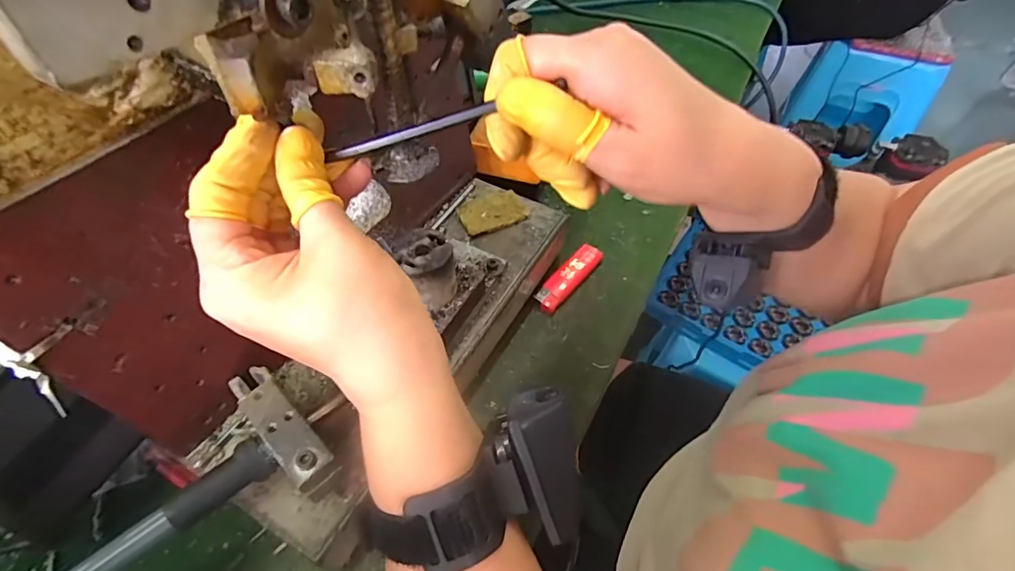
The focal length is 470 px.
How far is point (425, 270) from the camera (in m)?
0.27
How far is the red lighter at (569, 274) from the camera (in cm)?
41.0
